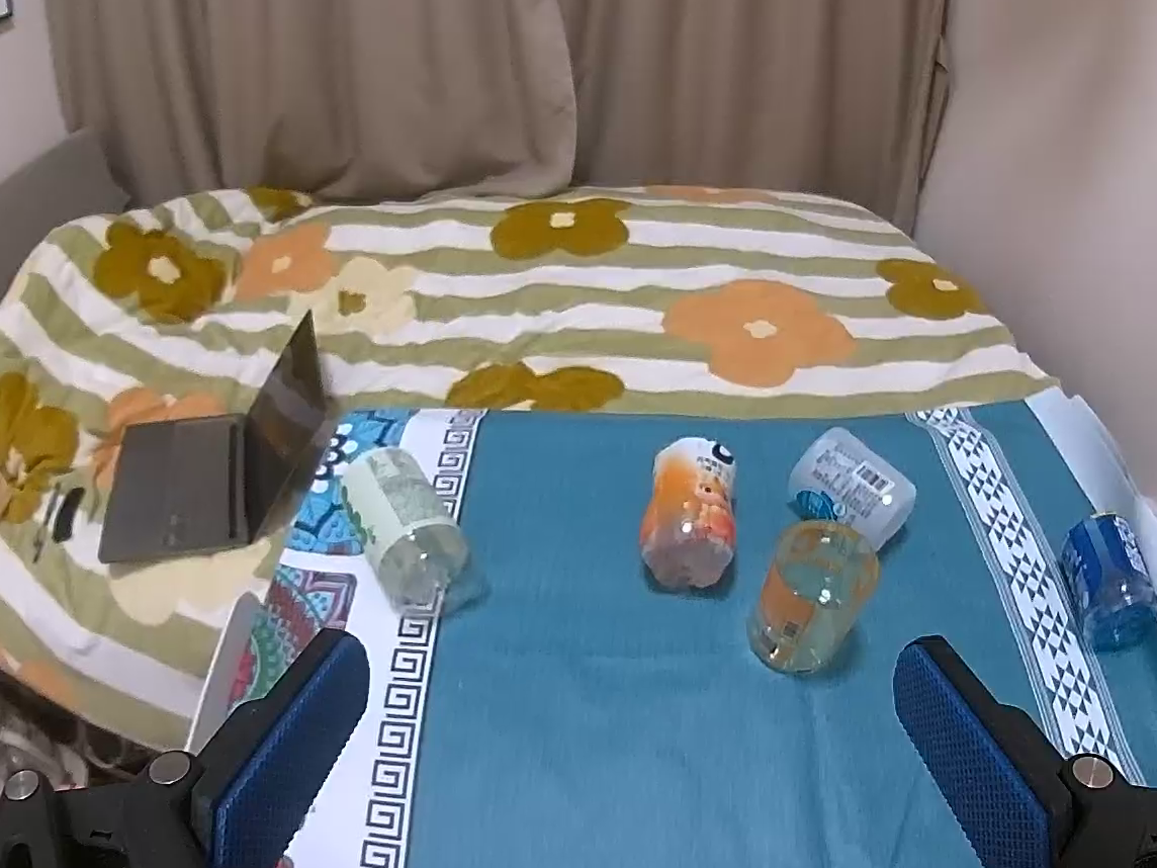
Which way across the photo must the blue cloth at (640, 800) be dragged so that it reaches the open laptop? Answer right or left.
=> left
Is the open laptop closer to the camera or farther from it than the white cup at (853, 487)?
=> farther
If the orange printed cup at (691, 517) is the reference, is the open laptop closer to the camera or farther away?
=> farther
For the white cup at (853, 487) to reach the location of the pale green cup at (408, 527), what distances along the camera's left/right, up/down and forward/back are needed?
=> 10.9 inches to the left, 0.9 inches down, 1.9 inches back
